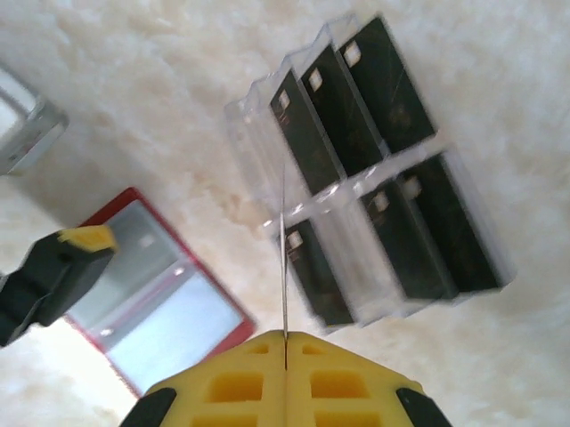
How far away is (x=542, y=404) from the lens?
31.3 cm

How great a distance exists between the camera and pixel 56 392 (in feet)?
0.87

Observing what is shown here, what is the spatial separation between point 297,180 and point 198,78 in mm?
127

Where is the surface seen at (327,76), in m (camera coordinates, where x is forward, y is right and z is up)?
(0.239, 0.029, 0.097)

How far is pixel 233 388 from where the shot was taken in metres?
0.07

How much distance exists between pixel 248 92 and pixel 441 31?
0.678 ft

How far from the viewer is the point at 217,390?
0.232 ft

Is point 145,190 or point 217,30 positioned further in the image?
point 217,30

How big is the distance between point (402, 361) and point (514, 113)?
0.27 metres

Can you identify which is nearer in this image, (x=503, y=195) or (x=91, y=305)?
(x=91, y=305)

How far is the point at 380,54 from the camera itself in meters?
0.22

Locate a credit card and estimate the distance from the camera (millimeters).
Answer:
(321, 280), 265 millimeters

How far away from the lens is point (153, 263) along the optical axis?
28.5 cm

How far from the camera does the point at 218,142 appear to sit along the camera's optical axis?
12.08 inches

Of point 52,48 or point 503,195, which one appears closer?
point 52,48

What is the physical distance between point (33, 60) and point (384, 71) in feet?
0.95

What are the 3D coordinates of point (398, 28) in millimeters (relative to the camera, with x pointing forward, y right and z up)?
(343, 112, 187)

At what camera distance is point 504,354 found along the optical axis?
1.032 feet
